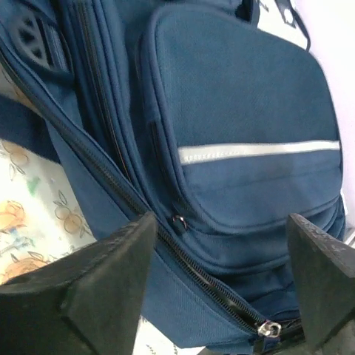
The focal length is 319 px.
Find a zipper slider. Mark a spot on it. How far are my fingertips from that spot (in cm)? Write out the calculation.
Where the fingertips would meet: at (219, 221), depth: about 14.9 cm
Zipper slider: at (269, 329), depth: about 19.0 cm
Forward = object depth - fingertip depth = 19.0 - 14.9 = 4.1 cm
Right of the fingertips: about 2.9 cm
Down from the fingertips: about 7.1 cm
Distance = sqrt(forward^2 + right^2 + down^2) = sqrt(4.1^2 + 2.9^2 + 7.1^2) = 8.7 cm
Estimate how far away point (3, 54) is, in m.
0.14
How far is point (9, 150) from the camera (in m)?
0.19
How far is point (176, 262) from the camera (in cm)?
17.6
